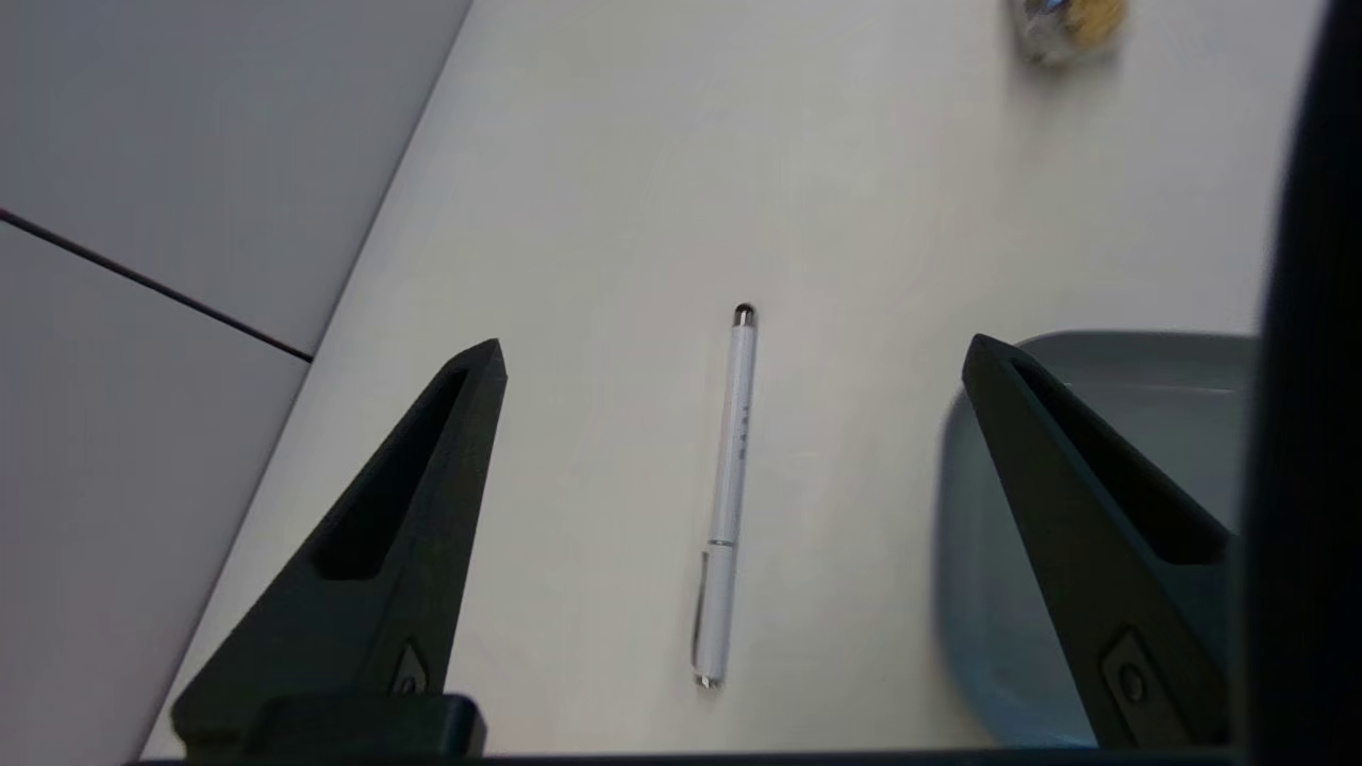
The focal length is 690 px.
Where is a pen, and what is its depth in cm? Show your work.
Location: (726, 493)
Opposite edges: (707, 687), (742, 304)
Span in pixels = sqrt((742 - 707)**2 + (687 - 304)**2) = 385 px
Actual span ~ 14.2 cm
Depth = focal length * actual span / span in pixels = 690 * 14.2 / 385 = 25.4 cm
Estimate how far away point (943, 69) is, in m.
0.287
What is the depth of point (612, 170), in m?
0.313
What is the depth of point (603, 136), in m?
0.321
